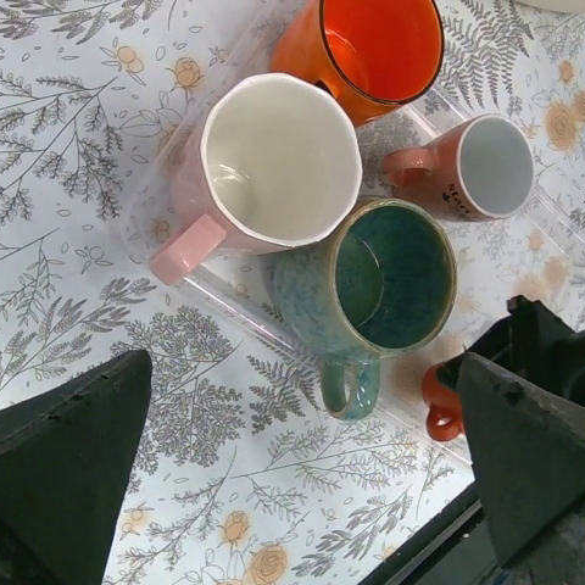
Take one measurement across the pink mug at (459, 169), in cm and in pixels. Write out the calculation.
Actual size ≈ 6.2 cm
Edge pixels: (445, 133), (480, 220)
Apparent size = √((480 − 445)² + (220 − 133)²) = 94 px
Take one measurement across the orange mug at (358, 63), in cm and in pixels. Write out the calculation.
Actual size ≈ 11.0 cm
Edge pixels: (271, 63), (440, 63)
Apparent size = 440 − 271 = 169 px
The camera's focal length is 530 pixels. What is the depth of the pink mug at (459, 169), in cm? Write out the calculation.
Depth = focal length × actual size ÷ apparent size = 530 × 6.2 ÷ 94 = 35.0 cm
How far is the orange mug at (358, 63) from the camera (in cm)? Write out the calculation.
Depth = focal length × actual size ÷ apparent size = 530 × 11.0 ÷ 169 = 34.5 cm
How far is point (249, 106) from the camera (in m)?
0.260
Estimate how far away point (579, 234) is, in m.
0.512
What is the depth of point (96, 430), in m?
0.112
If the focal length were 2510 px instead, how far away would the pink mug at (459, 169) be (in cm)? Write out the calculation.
Depth = focal length × actual size ÷ apparent size = 2510 × 6.2 ÷ 94 = 165.6 cm
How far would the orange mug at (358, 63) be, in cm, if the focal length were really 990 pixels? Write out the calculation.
Depth = focal length × actual size ÷ apparent size = 990 × 11.0 ÷ 169 = 64.4 cm
